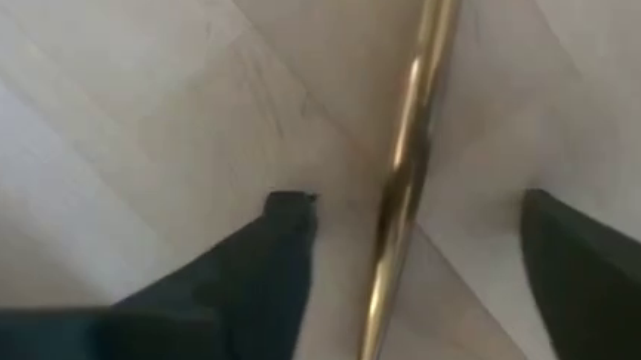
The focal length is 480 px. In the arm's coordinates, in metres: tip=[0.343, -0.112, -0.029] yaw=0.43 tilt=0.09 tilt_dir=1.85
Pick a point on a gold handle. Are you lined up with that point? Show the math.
Gold handle: pixel (418, 117)
Going straight down, the gripper lands at: (415, 227)
Offset right in the picture: about -0.001 m
Offset up in the picture: about 0.028 m
Picture right, in the arm's axes = (cos(yaw), sin(yaw)) = (cos(0.43), sin(0.43)) = (0.909, 0.417)
Picture up, in the arm's axes = (-sin(yaw), cos(yaw)) = (-0.417, 0.909)
Move = offset right * picture right + offset up * picture up = -0.001 * (0.909, 0.417) + 0.028 * (-0.417, 0.909) = (-0.013, 0.025) m
Target = tip + move = (0.343, -0.112) + (-0.013, 0.025) = (0.330, -0.087) m
Length of the move = sqrt((-0.013)^2 + 0.025^2) = 0.028 m
Lined up (within 0.02 m)? 0.028 >= 0.02, so no
